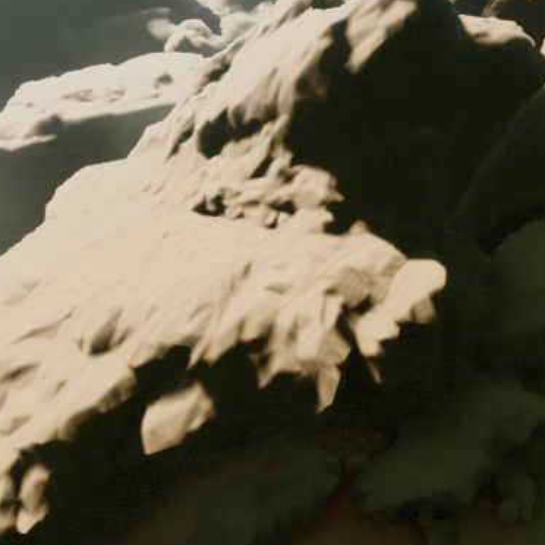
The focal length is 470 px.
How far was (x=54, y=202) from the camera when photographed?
21.7 meters

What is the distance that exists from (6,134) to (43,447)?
41495 mm

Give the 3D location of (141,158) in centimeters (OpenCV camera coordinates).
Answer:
(-619, -535, 2203)

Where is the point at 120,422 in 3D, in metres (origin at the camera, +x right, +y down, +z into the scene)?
(-3.79, 3.75, 11.65)

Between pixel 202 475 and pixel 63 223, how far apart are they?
13.0m

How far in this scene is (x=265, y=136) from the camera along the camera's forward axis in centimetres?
1412

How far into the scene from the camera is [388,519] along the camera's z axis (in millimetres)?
10979

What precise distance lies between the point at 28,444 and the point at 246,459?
222 inches

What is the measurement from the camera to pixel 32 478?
38.3ft

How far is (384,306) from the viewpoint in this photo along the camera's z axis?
35.3ft

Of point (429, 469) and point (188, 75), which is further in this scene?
point (188, 75)

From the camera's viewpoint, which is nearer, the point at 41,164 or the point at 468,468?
the point at 468,468

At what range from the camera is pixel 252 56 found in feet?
52.7

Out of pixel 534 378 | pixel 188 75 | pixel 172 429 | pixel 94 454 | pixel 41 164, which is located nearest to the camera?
pixel 172 429

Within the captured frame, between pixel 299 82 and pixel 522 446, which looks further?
pixel 299 82

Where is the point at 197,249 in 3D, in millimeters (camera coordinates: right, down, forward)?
(-2118, -636, 13099)

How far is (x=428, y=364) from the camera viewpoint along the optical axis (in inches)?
413

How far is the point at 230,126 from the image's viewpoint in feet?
51.1

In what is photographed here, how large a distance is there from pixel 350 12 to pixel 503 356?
10.1 m

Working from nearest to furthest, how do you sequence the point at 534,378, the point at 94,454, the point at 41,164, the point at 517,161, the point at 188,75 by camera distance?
the point at 94,454, the point at 534,378, the point at 517,161, the point at 41,164, the point at 188,75

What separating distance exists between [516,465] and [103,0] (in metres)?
89.0

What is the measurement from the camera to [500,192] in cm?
1891

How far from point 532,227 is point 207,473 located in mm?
13850
